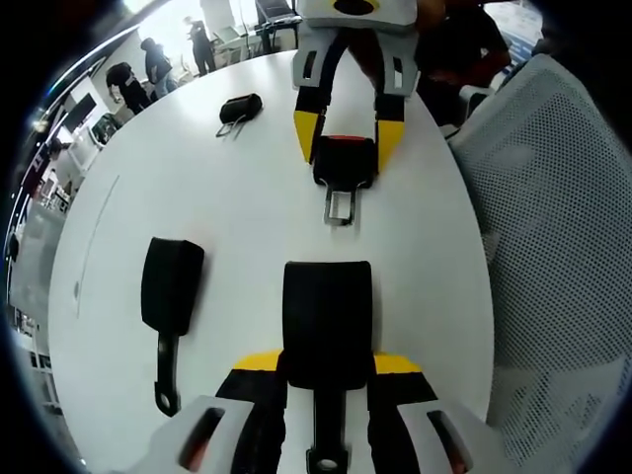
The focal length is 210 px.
Need the closer of the spot at (258, 110) and the spot at (457, 346) to the camera.
spot at (457, 346)

distance from camera to the spot at (304, 324)? (Unit: metres) Just the number.
0.103

Camera-to-spot at (288, 267) range? (Unit: metres) Just the number.
0.118

In this picture, how far from the camera is the spot at (308, 228)? (Unit: metres) Just the number.
0.156

what's the real distance the spot at (258, 110) to the spot at (288, 267)
(Unit: metres) Just the number.
0.230

Are the camera and the spot at (323, 182) more than 0.1 m apart? Yes or no?
Yes

How far does the spot at (173, 195) lie from the point of view of this shot? (Unit: metres) Just the number.
0.183

